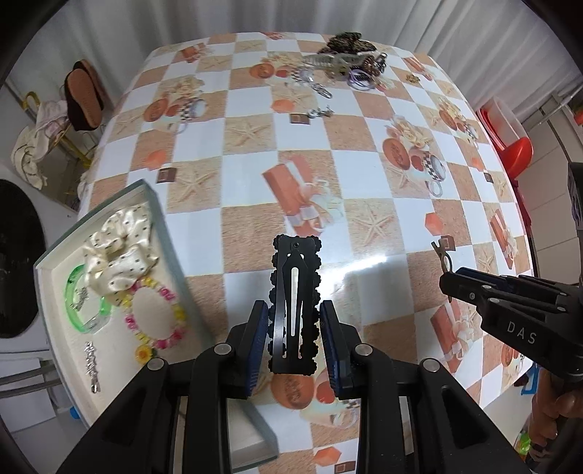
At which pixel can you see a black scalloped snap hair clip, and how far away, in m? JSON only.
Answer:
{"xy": [294, 303], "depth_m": 0.120}

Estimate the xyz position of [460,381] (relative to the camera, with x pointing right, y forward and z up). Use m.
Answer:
(0.219, 0.196, -0.175)

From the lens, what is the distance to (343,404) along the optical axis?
0.601 ft

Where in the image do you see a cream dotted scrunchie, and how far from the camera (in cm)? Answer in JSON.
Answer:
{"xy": [120, 244], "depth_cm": 16.8}

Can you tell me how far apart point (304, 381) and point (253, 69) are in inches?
17.10

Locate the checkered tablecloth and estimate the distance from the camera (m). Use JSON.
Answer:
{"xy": [328, 175], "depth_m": 0.238}

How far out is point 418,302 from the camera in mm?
216

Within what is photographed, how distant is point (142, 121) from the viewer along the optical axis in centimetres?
23.1

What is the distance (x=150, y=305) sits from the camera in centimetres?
17.9

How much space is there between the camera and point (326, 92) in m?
0.27

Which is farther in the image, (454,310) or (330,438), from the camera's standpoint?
(454,310)

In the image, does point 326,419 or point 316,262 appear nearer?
point 316,262

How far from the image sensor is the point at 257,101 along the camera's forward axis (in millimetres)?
257

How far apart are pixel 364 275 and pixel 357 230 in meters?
0.05

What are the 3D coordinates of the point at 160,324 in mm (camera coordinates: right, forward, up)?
(-126, 176, -71)

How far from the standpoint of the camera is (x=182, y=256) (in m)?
0.20

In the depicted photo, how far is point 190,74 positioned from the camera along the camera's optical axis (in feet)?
0.86

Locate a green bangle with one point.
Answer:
(78, 303)

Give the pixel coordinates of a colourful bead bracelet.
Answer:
(157, 317)

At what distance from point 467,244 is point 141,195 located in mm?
402

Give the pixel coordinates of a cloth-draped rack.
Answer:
[40,146]

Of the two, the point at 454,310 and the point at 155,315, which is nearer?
the point at 155,315

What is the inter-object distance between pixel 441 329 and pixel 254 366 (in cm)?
23.8
